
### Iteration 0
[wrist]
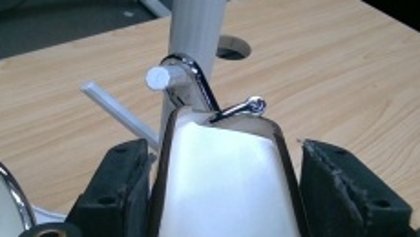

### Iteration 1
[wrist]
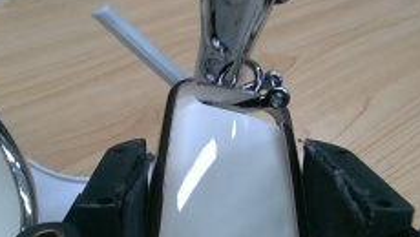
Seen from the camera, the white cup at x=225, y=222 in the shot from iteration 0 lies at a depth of 84 mm.
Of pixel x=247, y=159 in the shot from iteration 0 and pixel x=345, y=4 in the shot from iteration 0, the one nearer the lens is pixel x=247, y=159 in the shot from iteration 0.
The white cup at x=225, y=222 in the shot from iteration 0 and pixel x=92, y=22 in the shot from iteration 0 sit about 1700 mm from each other.
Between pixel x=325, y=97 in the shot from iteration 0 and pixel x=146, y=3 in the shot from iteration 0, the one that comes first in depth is pixel x=325, y=97 in the shot from iteration 0.
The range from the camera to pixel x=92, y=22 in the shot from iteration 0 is 1654 mm.
